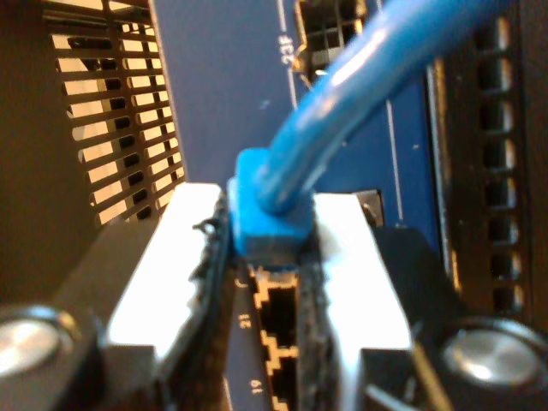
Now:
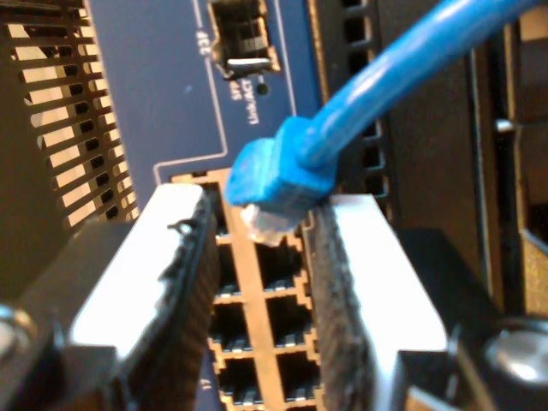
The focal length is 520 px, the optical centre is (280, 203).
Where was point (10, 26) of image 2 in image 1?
[54, 36]
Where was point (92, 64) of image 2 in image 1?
[134, 79]
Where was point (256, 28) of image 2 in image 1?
[351, 33]
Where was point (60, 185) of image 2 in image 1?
[98, 200]
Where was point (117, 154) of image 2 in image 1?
[155, 170]
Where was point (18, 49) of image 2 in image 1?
[60, 60]
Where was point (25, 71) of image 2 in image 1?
[67, 83]
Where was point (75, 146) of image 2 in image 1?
[115, 161]
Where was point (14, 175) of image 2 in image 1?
[53, 189]
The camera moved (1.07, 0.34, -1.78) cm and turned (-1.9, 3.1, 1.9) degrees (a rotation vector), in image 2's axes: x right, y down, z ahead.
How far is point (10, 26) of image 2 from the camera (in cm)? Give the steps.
In image 1: (54, 36)
Lens distortion: small
Corrected for the turn = (54, 36) rotated by (1.9, -3.1, -1.9) degrees = (11, 21)
Disparity in y = 21 - 26 = -5 px, too small to triangulate
Depth by eye: about 33.4 cm
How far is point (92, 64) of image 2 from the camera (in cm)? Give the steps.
In image 1: (134, 79)
Lens distortion: small
Corrected for the turn = (134, 79) rotated by (1.9, -3.1, -1.9) degrees = (97, 64)
Disparity in x = 97 - 92 = 5 px, too small to triangulate
Depth by eye: about 44.1 cm
